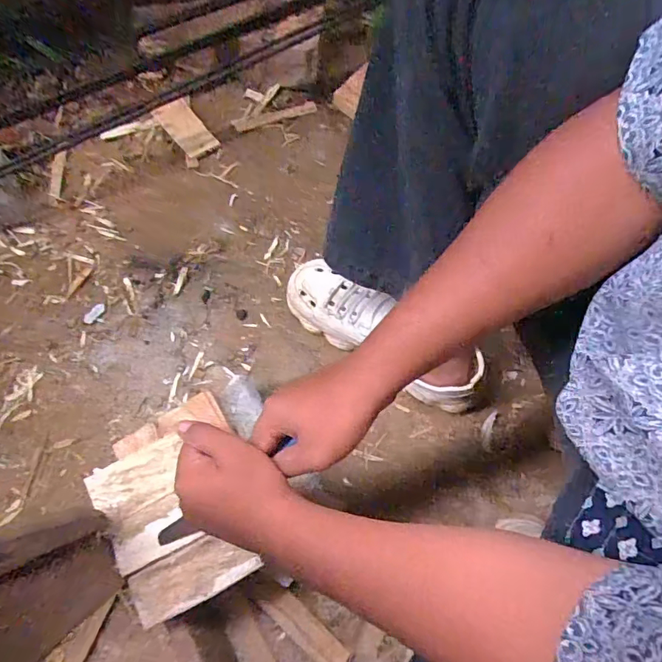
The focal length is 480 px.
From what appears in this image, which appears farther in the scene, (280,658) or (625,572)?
(280,658)

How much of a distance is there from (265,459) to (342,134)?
1.899 ft

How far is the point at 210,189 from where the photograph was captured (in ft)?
2.413

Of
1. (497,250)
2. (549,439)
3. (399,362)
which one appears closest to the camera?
(497,250)

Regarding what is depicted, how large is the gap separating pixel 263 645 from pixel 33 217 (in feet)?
2.202

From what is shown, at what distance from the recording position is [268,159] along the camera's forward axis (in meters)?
0.759

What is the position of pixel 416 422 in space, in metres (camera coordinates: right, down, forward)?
(0.112, 0.120, 0.638)

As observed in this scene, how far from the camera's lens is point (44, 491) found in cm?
61.7

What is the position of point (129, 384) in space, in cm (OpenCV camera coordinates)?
(-27.4, 7.2, 65.8)

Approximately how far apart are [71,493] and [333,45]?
739mm

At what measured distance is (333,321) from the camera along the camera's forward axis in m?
0.612

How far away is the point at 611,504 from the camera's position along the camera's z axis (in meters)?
0.318

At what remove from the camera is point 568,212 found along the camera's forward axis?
10.82 inches

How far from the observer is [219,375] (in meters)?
0.657

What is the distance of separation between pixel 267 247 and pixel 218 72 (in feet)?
0.981

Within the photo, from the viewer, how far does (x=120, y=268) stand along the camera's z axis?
70.1 cm

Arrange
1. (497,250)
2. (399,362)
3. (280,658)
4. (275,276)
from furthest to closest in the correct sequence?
(275,276) → (280,658) → (399,362) → (497,250)

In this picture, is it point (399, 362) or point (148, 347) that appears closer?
point (399, 362)

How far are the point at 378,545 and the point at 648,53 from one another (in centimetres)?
32.7

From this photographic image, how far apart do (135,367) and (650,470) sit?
59.2cm

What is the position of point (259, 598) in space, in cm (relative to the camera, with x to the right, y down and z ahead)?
(-8.4, 31.4, 56.9)

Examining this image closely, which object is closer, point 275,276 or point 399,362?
point 399,362

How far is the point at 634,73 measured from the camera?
266 mm
